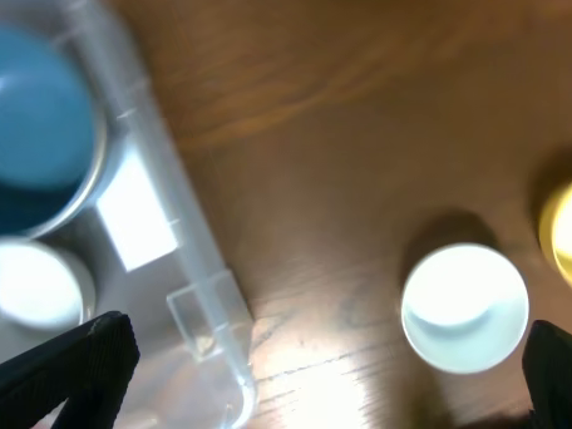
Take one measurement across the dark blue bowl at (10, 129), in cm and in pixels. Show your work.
Actual size ≈ 15.8 cm
Edge pixels: (11, 28), (11, 232)
Size in the image = 232 - 28 = 204 px
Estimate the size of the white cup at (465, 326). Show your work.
Actual size ≈ 12.5 cm
Edge pixels: (465, 243), (465, 373)
Size in the image = 373 - 243 = 130 px
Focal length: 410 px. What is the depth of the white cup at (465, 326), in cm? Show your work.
Depth = focal length * actual size / size in the image = 410 * 12.5 / 130 = 39.4 cm
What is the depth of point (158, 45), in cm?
40.3
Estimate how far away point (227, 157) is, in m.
0.410
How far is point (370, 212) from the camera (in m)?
0.416
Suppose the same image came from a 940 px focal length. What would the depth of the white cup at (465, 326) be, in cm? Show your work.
Depth = focal length * actual size / size in the image = 940 * 12.5 / 130 = 90.4 cm
